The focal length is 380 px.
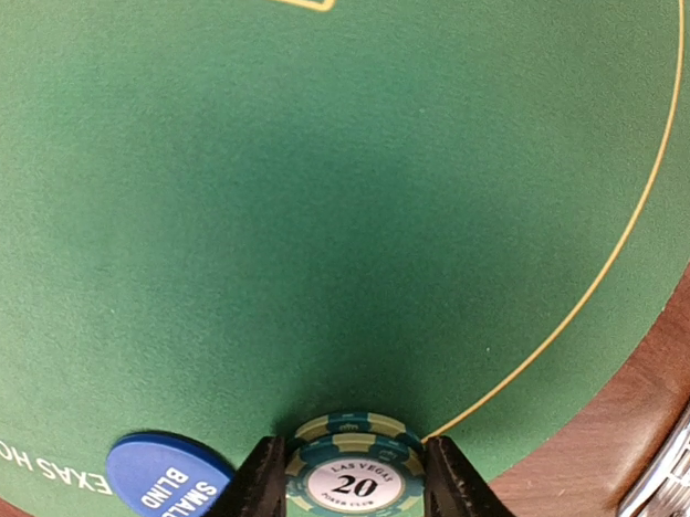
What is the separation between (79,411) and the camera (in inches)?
3.49

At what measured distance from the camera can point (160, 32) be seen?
2.54 inches

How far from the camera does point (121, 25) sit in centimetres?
6.3

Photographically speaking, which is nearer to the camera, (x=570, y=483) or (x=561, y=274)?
(x=561, y=274)

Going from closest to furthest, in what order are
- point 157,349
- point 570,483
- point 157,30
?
point 157,30 → point 157,349 → point 570,483

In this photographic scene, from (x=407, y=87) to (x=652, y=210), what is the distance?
0.268ft

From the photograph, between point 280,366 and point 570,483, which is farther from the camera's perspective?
point 570,483

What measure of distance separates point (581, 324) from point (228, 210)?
0.321 feet

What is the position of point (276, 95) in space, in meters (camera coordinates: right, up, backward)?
(-0.014, 0.033, -0.071)

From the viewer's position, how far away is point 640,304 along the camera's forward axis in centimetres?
9.3

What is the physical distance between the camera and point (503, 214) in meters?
0.08

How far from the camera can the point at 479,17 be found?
6.8 cm

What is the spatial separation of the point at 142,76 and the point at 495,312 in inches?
3.93

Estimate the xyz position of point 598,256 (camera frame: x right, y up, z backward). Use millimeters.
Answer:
(69, 0, -86)

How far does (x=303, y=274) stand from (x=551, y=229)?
0.06 m

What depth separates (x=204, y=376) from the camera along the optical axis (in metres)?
0.09

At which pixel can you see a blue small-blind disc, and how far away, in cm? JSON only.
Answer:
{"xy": [167, 483], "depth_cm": 9.2}

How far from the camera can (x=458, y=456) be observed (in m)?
0.08
